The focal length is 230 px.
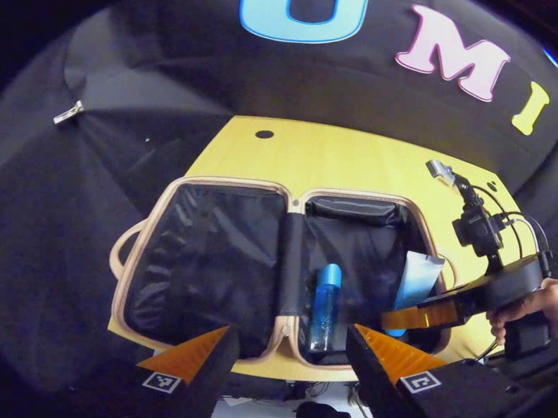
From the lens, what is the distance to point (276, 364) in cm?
23.0

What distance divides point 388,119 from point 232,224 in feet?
2.02

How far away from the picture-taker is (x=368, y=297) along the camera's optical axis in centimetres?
29.1

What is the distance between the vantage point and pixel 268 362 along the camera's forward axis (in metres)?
0.23

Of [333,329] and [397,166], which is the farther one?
[397,166]

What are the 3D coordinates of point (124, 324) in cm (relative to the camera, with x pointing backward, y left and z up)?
(-20.4, 20.8, -16.3)

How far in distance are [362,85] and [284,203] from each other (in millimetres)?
476

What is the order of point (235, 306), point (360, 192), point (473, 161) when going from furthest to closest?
1. point (473, 161)
2. point (360, 192)
3. point (235, 306)

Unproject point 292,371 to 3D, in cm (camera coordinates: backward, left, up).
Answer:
(-22.4, -1.4, -24.3)

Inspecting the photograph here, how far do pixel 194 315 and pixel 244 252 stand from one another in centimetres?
12.1

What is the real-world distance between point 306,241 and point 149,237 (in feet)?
0.79

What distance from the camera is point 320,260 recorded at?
1.120 ft

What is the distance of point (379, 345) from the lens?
3.67 inches

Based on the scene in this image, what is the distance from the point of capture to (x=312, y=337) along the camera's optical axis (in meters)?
0.24

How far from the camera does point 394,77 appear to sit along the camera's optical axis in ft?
1.52

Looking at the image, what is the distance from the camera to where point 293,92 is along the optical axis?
0.59 meters

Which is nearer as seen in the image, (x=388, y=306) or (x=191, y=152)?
(x=388, y=306)

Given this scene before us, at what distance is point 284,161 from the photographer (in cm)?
56.9

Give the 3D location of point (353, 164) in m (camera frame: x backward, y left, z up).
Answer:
(-0.583, -0.202, 0.144)

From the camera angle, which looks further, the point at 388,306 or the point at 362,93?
the point at 362,93

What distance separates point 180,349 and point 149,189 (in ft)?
2.31

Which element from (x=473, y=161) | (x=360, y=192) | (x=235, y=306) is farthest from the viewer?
(x=473, y=161)

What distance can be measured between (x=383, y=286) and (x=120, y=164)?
74.9cm
